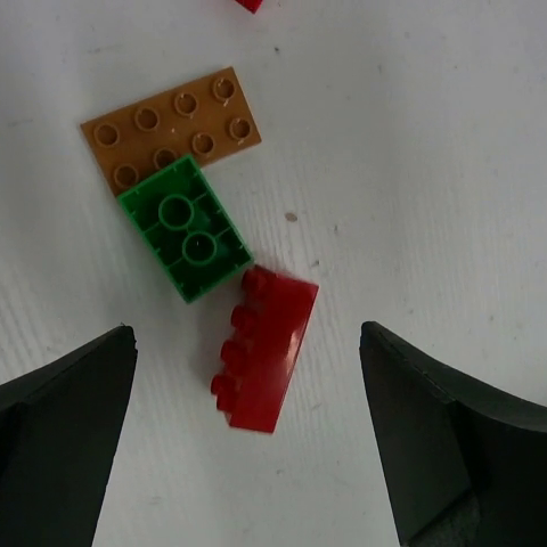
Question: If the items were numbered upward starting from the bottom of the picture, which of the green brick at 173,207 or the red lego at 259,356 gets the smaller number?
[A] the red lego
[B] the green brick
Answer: [A]

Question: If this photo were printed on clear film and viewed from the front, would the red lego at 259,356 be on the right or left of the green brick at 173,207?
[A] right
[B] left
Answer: [A]

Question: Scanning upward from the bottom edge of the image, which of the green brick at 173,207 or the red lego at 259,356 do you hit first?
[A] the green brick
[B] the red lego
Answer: [B]

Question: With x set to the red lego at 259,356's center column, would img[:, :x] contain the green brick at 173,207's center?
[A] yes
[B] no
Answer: [A]

